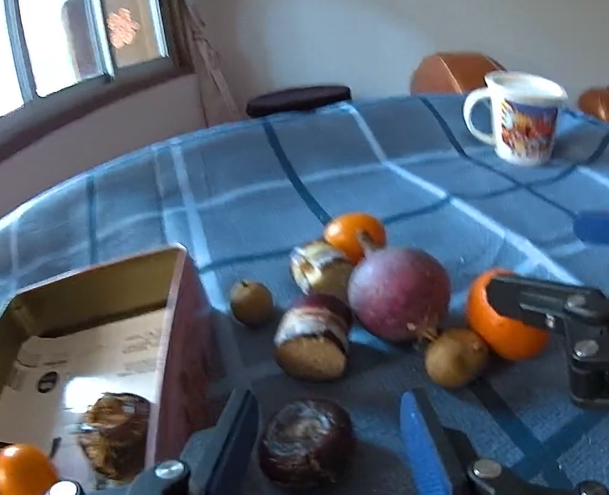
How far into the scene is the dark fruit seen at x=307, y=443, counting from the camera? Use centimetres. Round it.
12
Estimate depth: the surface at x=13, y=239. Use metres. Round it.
0.31
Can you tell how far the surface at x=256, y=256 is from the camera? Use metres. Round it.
0.27
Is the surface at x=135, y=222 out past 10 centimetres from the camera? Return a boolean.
true
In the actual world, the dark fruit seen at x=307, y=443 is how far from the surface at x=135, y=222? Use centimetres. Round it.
27
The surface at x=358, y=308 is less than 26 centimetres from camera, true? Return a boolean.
true
